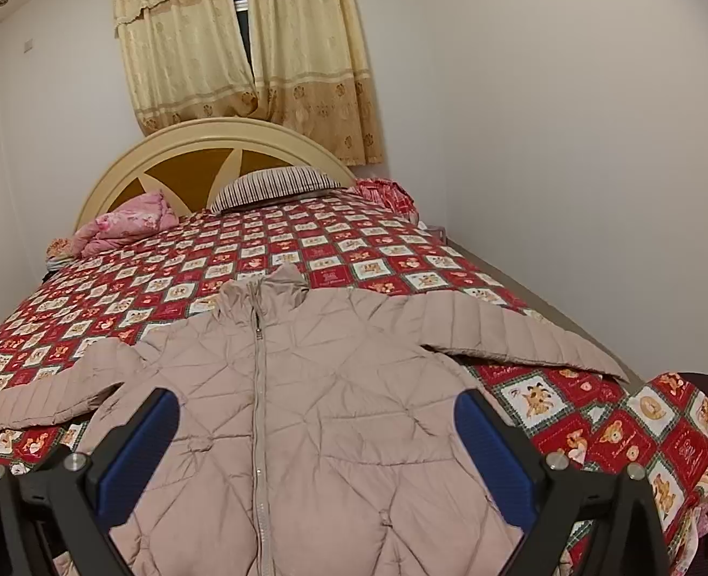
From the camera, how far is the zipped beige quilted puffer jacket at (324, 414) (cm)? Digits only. 26.4
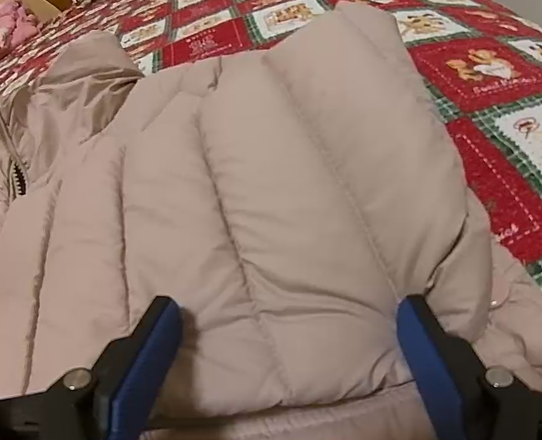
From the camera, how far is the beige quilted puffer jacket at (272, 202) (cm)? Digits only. 12.8
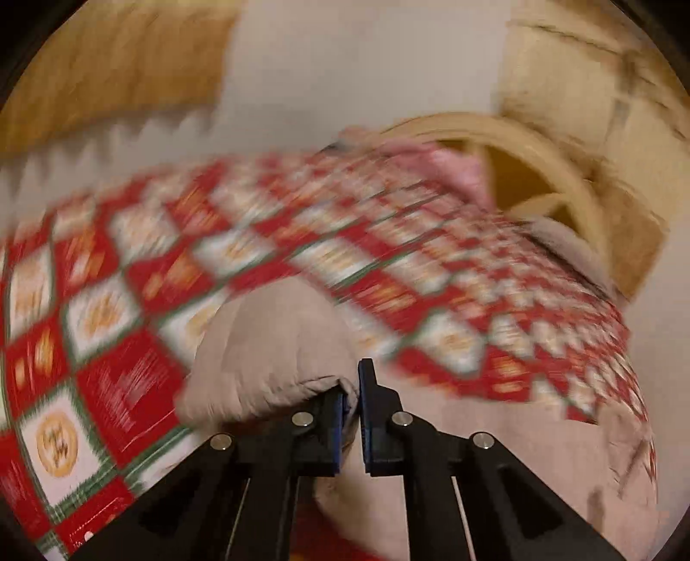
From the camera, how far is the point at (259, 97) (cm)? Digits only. 121.4
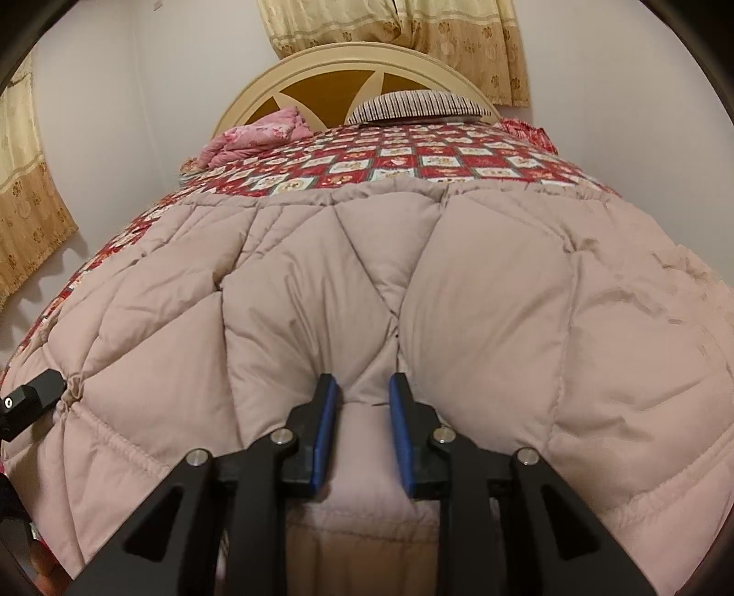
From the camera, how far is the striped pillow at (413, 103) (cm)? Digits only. 94.6
